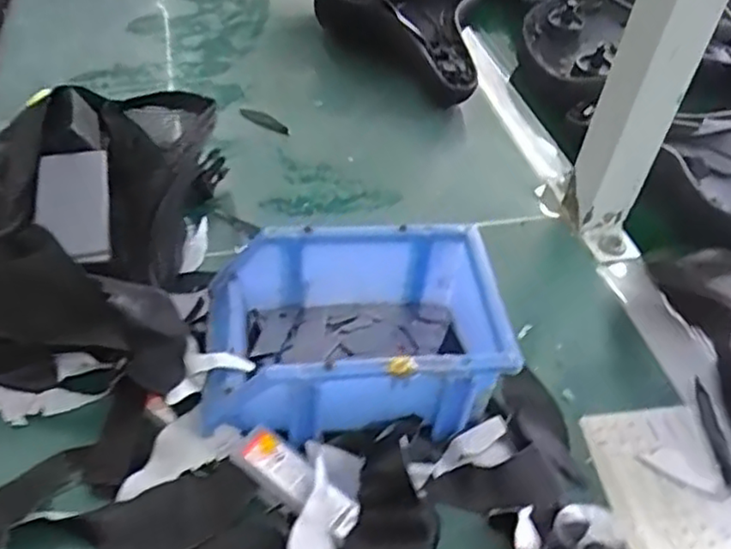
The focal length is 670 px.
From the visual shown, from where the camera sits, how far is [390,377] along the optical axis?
1.232 feet

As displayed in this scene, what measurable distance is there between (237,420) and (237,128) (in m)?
0.365

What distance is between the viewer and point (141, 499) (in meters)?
0.372

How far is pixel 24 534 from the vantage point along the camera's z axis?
358 millimetres

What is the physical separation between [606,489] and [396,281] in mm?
189

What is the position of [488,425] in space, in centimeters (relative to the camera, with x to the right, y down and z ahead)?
(7.6, 9.3, 41.5)

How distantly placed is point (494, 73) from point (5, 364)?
586 mm

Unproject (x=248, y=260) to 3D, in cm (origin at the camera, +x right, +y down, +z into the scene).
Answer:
(-7.8, -0.9, 44.6)

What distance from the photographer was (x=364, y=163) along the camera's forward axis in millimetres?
638

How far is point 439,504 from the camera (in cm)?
38.3

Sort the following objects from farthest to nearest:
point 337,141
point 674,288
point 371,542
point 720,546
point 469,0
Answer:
point 469,0 > point 337,141 > point 674,288 > point 720,546 > point 371,542

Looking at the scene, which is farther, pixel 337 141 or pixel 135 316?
pixel 337 141

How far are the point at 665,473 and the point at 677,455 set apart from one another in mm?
17

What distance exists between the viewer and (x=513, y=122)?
0.731 metres

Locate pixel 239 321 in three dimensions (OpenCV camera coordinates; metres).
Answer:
(-0.082, 0.031, 0.441)

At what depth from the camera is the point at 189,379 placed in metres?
0.398

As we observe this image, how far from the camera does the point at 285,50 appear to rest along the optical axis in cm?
81.9

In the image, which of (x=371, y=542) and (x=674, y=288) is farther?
(x=674, y=288)

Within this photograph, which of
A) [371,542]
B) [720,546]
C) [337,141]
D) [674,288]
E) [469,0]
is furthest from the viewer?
[469,0]

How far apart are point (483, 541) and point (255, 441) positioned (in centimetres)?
14.1

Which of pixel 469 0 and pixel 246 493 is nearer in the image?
pixel 246 493

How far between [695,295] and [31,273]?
431 mm

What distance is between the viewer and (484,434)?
16.21 inches
